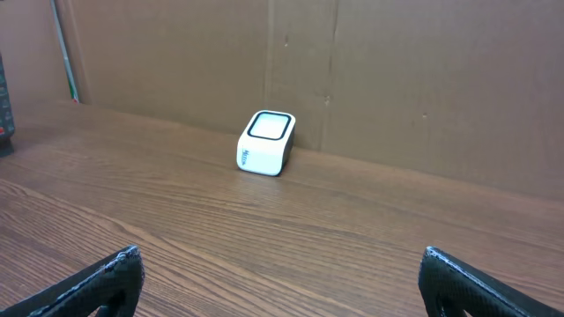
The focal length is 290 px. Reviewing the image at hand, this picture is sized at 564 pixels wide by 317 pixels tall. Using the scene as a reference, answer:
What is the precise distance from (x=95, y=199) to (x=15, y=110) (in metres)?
0.630

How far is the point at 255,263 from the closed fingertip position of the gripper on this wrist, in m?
0.264

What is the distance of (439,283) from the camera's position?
0.272 ft

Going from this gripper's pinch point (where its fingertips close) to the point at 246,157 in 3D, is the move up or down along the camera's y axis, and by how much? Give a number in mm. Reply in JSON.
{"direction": "up", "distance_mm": 35}

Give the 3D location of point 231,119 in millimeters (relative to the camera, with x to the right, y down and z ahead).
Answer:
(-123, -97, 733)

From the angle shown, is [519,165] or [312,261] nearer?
[312,261]

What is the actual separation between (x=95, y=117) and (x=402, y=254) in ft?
2.727

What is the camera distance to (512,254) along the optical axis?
0.380 metres

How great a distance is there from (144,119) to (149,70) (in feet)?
0.448

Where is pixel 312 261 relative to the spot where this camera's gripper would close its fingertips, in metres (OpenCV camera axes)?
(0.041, 0.093, 0.254)

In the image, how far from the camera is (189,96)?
0.762 metres

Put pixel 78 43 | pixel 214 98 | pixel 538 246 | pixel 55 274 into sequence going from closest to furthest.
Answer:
pixel 55 274, pixel 538 246, pixel 214 98, pixel 78 43

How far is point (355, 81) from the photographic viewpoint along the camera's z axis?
1.903 ft

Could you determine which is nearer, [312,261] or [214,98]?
[312,261]

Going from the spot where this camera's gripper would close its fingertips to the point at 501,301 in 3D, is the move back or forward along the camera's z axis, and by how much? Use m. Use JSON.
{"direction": "back", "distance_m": 0.034}

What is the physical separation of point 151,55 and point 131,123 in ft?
0.625

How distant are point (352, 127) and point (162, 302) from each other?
1.574ft

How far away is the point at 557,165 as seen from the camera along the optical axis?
497mm

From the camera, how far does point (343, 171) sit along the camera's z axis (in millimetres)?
576

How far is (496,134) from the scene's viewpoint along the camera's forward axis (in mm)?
516

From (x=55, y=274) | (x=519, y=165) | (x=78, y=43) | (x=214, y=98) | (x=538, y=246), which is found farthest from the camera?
(x=78, y=43)

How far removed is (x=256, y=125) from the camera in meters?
0.569

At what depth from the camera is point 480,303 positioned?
0.218 feet

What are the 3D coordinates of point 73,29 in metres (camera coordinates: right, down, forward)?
(-0.616, -0.383, 0.847)

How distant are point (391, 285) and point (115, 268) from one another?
0.319 metres

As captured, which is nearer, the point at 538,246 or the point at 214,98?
the point at 538,246

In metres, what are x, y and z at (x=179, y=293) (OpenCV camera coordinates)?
(-0.105, 0.143, 0.297)
